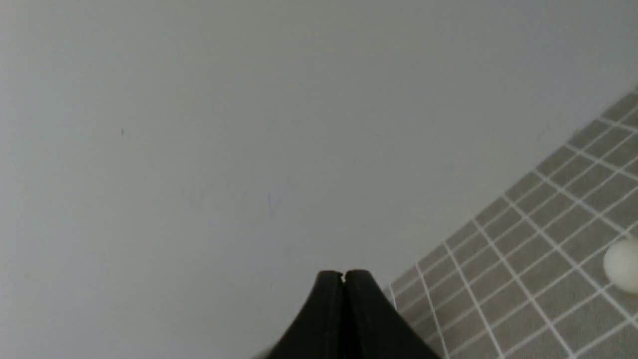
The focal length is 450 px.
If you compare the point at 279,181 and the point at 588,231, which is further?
the point at 279,181

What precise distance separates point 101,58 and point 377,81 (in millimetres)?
300

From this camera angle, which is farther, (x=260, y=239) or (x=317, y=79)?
(x=260, y=239)

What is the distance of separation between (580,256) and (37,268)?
62.2cm

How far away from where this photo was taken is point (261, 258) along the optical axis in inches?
23.48

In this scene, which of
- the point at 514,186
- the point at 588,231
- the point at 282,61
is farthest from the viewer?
the point at 514,186

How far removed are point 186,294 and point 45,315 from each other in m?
0.19

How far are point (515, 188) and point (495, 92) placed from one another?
0.13 metres

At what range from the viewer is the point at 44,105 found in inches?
19.37

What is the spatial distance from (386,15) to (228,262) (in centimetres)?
35.9

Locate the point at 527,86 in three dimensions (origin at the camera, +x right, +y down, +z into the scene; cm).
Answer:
(23.3, -11.9, 53.4)

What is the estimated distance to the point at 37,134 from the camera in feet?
1.65

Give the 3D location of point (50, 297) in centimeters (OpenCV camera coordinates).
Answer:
(-36.3, 14.4, 59.4)

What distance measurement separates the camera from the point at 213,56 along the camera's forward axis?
495 mm

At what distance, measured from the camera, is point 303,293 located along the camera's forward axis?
0.62m

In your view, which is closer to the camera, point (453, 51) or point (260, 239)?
point (453, 51)

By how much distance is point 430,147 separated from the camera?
1.822ft

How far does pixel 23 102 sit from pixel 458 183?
0.51 meters

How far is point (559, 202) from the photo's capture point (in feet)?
1.64

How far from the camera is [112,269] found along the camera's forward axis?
583 millimetres

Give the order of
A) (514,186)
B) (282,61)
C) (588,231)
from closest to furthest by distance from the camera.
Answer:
(588,231)
(282,61)
(514,186)

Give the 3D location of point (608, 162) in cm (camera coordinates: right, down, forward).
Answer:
(30.0, -2.7, 48.7)

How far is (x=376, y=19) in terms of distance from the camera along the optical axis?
49.6 centimetres
